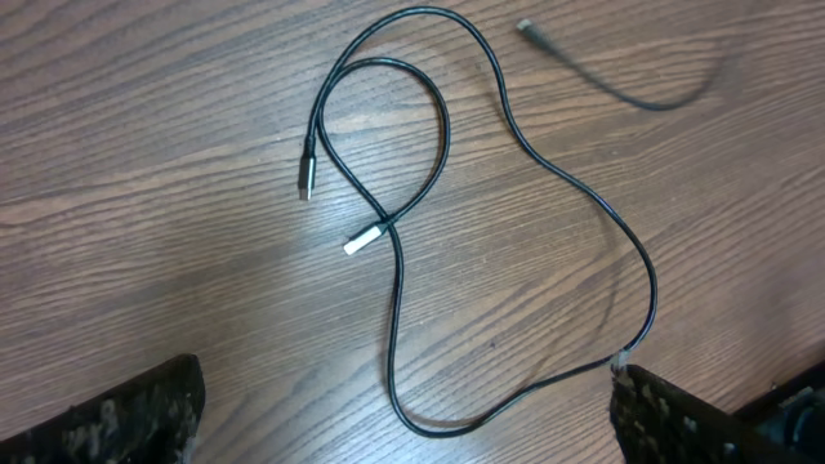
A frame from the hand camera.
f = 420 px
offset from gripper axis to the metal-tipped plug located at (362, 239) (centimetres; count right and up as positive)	-3.6, -6.3
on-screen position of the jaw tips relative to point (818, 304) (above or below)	below
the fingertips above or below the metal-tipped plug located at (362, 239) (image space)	below
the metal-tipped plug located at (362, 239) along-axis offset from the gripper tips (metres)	0.194
